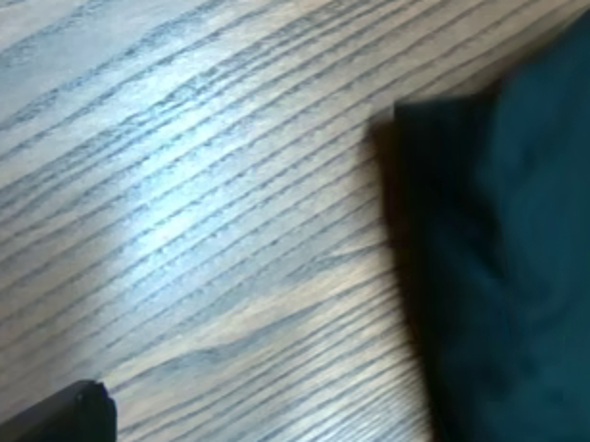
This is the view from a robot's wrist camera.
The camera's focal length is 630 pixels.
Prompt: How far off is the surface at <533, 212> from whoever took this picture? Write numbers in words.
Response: twenty-four centimetres

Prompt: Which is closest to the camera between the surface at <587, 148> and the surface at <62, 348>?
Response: the surface at <62, 348>

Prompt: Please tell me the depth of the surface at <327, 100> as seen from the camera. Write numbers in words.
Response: twenty-four centimetres

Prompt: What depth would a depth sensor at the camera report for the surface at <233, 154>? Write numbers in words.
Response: twenty-three centimetres

